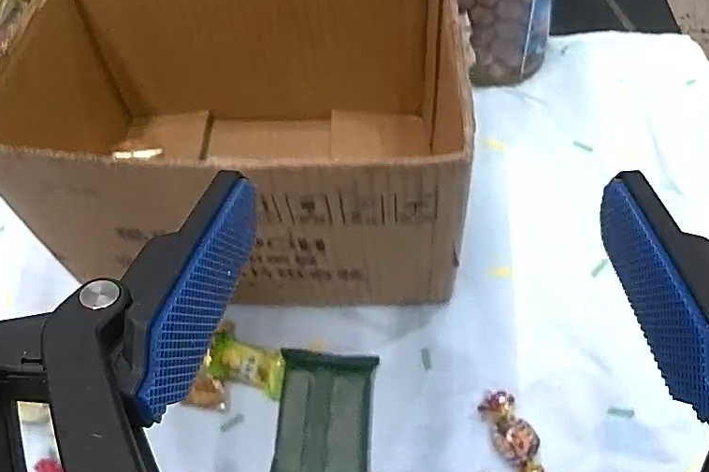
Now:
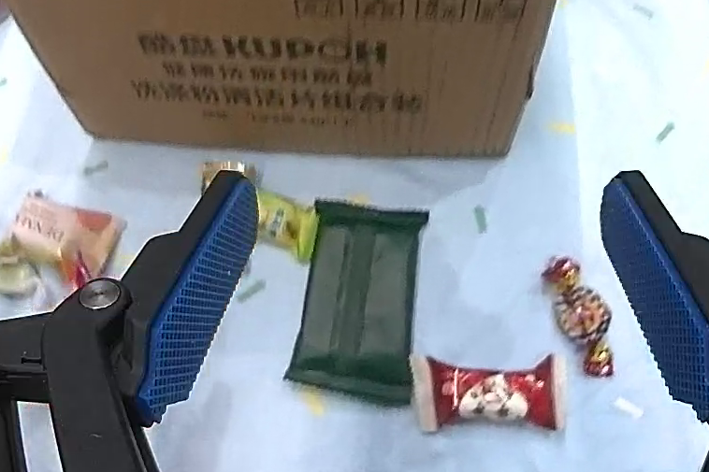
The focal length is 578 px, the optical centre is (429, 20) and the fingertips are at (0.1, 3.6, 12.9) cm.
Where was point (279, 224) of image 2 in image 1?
[251, 369]
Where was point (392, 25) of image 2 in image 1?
[325, 228]
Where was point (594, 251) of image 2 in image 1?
[528, 381]
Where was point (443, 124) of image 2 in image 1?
[386, 286]
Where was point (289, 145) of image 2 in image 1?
[255, 299]
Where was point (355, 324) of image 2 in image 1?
[320, 451]
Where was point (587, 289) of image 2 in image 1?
[518, 419]
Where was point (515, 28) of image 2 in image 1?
[432, 226]
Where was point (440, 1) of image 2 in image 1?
[361, 213]
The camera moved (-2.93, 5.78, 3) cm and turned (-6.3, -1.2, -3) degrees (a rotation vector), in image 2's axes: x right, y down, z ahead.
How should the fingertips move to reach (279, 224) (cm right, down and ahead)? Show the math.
In image 1: (251, 369)
Lens distortion: too large to triangulate
Estimated depth ≈ 24.6 cm
Right of the camera ≈ -6.9 cm
Down from the camera ≈ 9.3 cm
Offset = (right, down, depth) - fingertips = (-6.9, 9.3, 24.6) - (0.1, 3.6, 12.9) = (-7.0, 5.7, 11.7) cm
Is that point where the fingertips would close? no
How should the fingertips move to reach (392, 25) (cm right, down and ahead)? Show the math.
In image 1: (325, 228)
Lens distortion: too large to triangulate
Estimated depth ≈ 20.9 cm
Right of the camera = (x - centre x) * depth / focal length = (392 - 429) * 20.9 / 578 = -1.3 cm
Down from the camera = (y - centre y) * depth / focal length = (25 - 20) * 20.9 / 578 = 0.2 cm
Offset = (right, down, depth) - fingertips = (-1.3, 0.2, 20.9) - (0.1, 3.6, 12.9) = (-1.4, -3.4, 8.0) cm
Is that point where the fingertips would close? no
